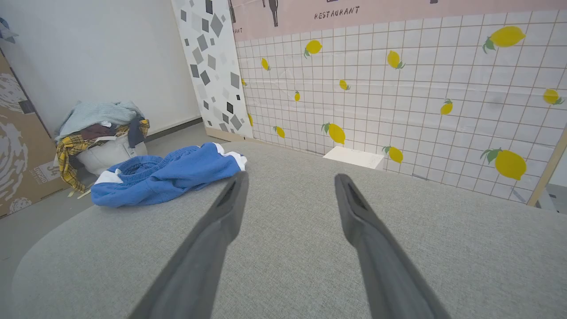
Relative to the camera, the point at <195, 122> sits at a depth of 2055 millimeters.
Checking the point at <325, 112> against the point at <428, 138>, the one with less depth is the point at <428, 138>.
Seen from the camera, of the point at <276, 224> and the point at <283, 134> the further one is the point at <283, 134>.
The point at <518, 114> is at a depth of 577 millimeters.
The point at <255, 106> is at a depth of 1232 millimeters.
